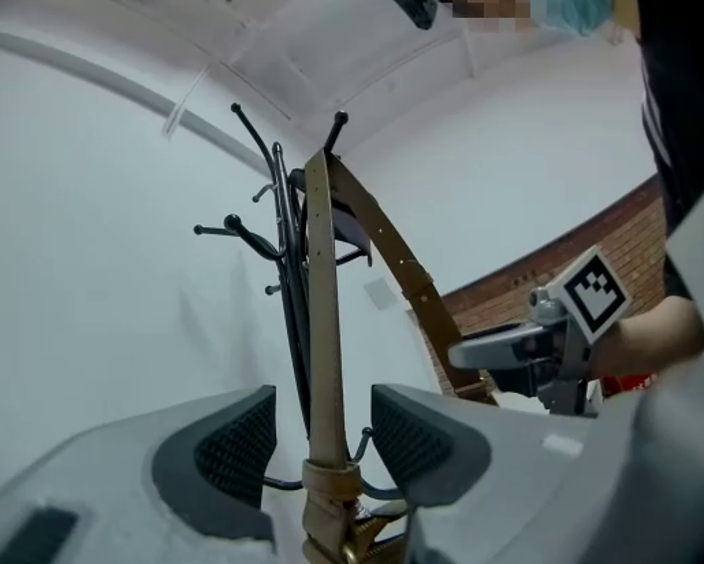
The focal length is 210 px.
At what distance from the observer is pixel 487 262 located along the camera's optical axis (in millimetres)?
1241

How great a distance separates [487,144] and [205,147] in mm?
1881

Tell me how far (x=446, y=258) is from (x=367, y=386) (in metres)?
0.980

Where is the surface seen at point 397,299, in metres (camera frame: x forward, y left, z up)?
(1.418, -0.312, -0.117)

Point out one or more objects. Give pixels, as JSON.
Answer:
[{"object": "strap", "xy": [324, 323]}]

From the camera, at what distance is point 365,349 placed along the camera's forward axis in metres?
1.048

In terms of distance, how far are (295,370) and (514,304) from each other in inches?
58.87

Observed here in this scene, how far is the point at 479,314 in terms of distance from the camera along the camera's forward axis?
1312 millimetres

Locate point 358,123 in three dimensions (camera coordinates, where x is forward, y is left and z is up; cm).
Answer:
(178.9, -10.4, 157.4)

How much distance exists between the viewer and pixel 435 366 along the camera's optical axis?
1.372m

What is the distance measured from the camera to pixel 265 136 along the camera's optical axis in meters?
1.020

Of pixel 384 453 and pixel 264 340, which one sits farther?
pixel 264 340

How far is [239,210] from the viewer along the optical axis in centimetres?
68.0

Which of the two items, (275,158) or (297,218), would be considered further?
(275,158)

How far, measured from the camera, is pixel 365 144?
1934 mm

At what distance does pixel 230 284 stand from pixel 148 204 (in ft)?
1.051

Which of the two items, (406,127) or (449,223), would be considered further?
(406,127)

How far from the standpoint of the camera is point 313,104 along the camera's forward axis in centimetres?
151.5
